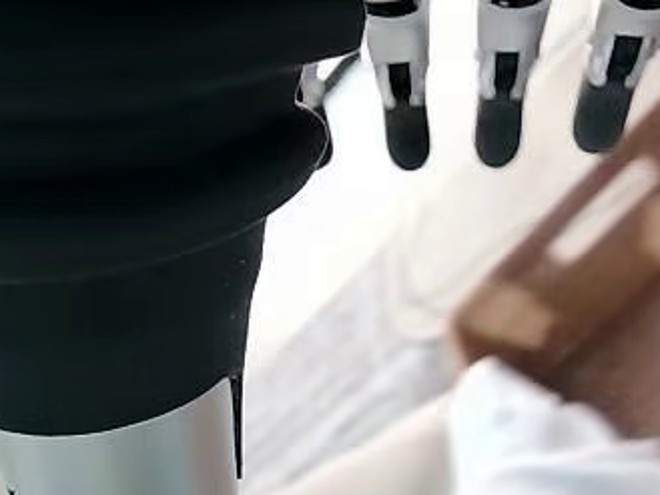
Q1. Between pixel (171, 443) and pixel (261, 441), which is further from where the shot was taken?
A1. pixel (261, 441)

Q2. i need the depth for pixel (626, 257)
Report lengths in millimetres.
A2. 442

Q3. how far between pixel (211, 389) and pixel (325, 329)
Report lengths in millimetres.
A3. 1068

Q4. Distance of pixel (211, 389) from camera < 34 millimetres?
A4. no

Q5. What is the distance between the camera and pixel (370, 297) (millimetres)?
A5. 1058

Q6. Quick one: depth of pixel (285, 375) (millimetres)?
A6. 1169

